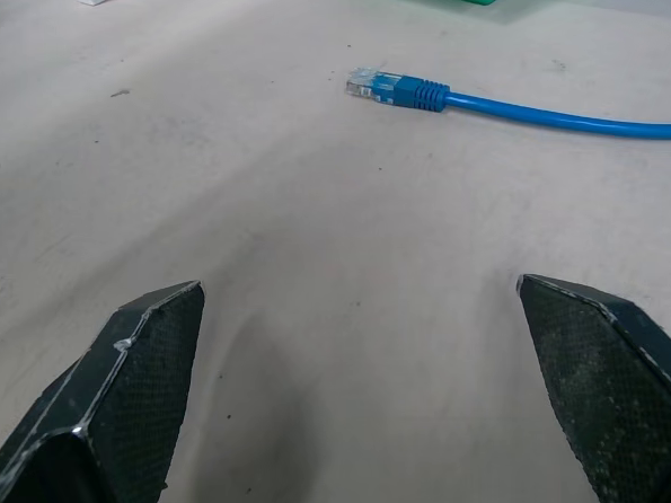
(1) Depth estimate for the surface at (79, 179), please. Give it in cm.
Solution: 15.8
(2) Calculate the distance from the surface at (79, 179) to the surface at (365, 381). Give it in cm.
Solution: 12.8
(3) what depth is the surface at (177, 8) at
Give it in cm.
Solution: 26.2
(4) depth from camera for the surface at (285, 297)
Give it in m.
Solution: 0.117
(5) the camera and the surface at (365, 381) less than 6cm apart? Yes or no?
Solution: no
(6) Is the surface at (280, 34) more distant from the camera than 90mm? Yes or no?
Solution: yes
